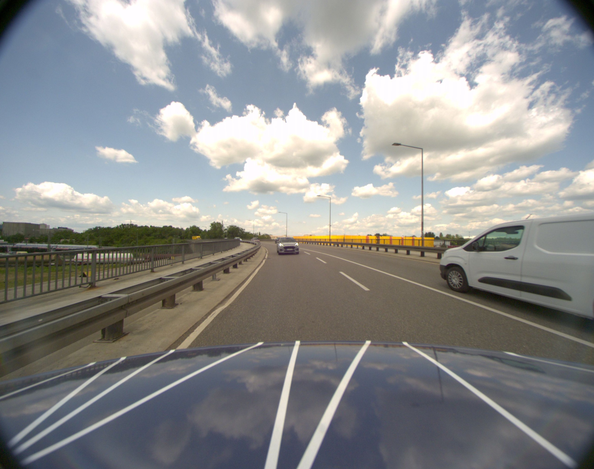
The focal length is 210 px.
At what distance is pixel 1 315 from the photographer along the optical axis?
3972 mm

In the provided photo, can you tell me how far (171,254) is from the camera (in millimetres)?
9166

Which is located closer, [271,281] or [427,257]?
[271,281]

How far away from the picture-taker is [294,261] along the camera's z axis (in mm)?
13645

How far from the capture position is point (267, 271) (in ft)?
33.4

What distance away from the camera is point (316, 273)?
30.8 feet

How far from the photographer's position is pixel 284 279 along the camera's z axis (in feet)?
26.4

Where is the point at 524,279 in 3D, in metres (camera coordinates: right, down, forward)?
(4.06, 0.77, 3.74)

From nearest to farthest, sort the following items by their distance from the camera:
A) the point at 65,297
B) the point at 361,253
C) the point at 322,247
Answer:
the point at 65,297, the point at 361,253, the point at 322,247

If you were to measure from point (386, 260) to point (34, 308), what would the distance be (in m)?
14.2

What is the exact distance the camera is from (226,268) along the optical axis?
287 inches

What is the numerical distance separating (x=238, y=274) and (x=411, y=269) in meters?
7.74

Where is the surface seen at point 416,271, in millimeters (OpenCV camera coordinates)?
(5102, 1506, 9002)

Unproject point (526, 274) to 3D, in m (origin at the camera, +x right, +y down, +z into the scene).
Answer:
(4.09, 0.68, 3.74)

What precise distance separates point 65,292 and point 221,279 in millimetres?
3902

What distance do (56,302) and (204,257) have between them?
820cm

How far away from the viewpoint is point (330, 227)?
37444 mm

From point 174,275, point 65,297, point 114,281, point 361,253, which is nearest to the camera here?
point 65,297

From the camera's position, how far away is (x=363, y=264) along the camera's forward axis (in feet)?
36.9

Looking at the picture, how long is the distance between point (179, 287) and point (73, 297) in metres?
3.41

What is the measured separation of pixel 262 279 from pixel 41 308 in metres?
5.58

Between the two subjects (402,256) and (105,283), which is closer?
(105,283)

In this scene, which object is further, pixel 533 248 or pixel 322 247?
pixel 322 247
